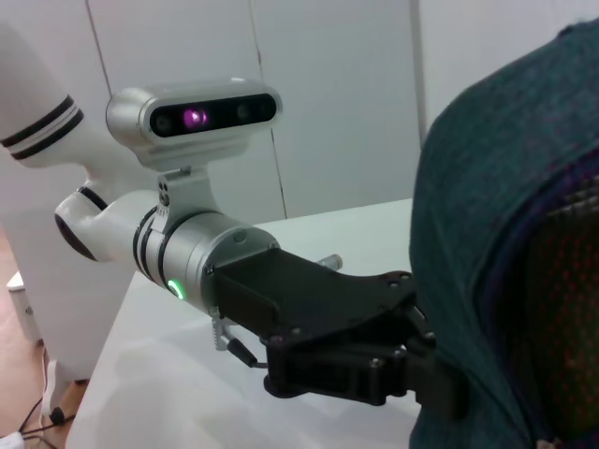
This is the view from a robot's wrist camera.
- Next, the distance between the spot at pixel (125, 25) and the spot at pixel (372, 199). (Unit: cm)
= 67.1
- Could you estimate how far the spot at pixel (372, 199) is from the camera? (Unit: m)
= 1.377
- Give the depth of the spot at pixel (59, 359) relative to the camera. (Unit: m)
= 1.565
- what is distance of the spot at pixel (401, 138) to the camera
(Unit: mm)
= 1321
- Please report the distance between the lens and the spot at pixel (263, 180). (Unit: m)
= 1.372
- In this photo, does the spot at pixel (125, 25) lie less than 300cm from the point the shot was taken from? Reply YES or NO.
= YES
